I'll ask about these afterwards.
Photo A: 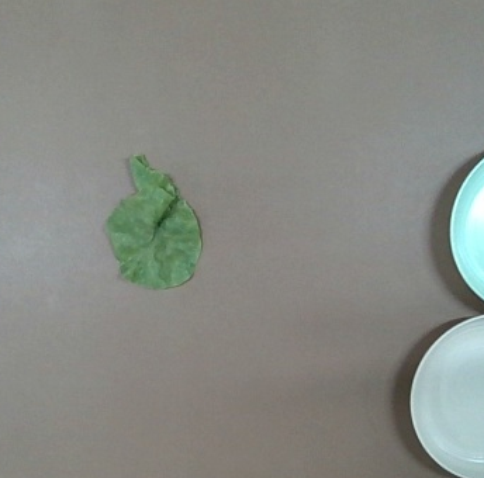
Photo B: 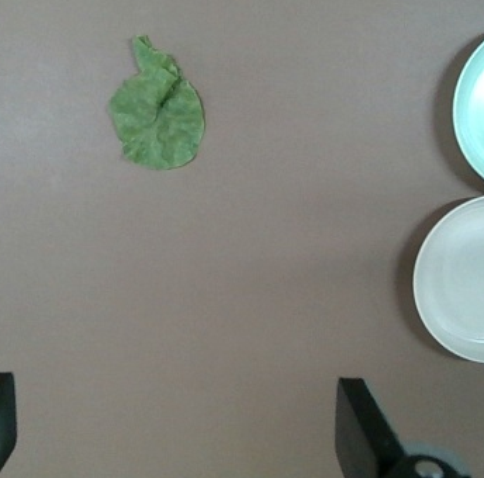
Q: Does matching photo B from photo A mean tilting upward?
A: no
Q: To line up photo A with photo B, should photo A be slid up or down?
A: up
